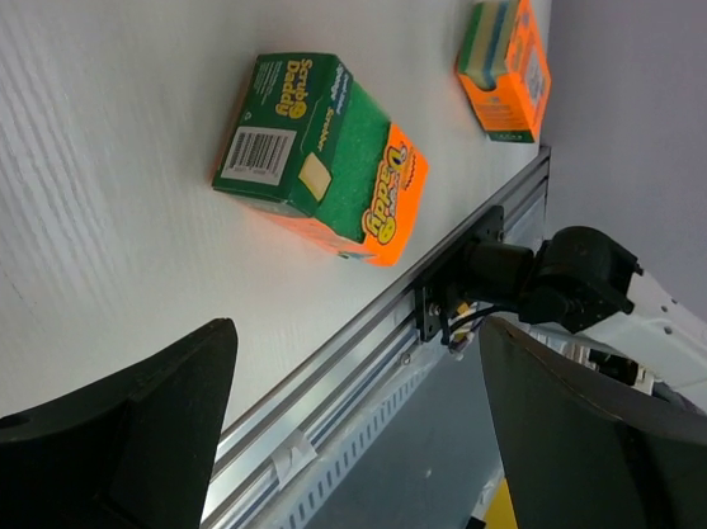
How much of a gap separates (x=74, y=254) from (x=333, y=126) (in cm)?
11.8

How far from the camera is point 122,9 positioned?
0.182 metres

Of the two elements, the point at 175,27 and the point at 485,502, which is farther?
the point at 485,502

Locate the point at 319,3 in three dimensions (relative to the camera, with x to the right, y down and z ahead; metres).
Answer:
(-0.019, -0.141, 0.267)

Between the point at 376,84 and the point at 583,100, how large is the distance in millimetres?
458

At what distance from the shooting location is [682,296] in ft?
2.327

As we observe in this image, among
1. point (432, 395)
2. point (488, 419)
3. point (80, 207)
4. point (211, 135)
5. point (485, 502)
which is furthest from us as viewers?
point (485, 502)

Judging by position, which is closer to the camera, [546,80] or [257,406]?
[257,406]

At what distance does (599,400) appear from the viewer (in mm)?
83

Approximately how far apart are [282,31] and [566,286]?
30.6 cm

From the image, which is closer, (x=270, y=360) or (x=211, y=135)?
(x=211, y=135)

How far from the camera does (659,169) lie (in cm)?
65.1

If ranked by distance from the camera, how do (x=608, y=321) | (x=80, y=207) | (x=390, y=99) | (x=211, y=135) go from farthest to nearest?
(x=608, y=321)
(x=390, y=99)
(x=211, y=135)
(x=80, y=207)

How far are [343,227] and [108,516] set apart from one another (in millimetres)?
189

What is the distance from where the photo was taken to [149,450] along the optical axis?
0.089m

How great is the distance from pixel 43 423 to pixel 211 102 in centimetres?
18.0

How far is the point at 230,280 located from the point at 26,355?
99 mm

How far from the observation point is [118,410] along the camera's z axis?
8.0 centimetres

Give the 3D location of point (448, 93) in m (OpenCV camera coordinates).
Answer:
(0.080, -0.144, 0.417)

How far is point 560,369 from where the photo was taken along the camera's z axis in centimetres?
9.8

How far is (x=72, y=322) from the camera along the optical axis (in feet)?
0.629

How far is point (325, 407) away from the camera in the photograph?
36.1 cm

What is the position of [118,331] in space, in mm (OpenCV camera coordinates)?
(-100, 29, 209)
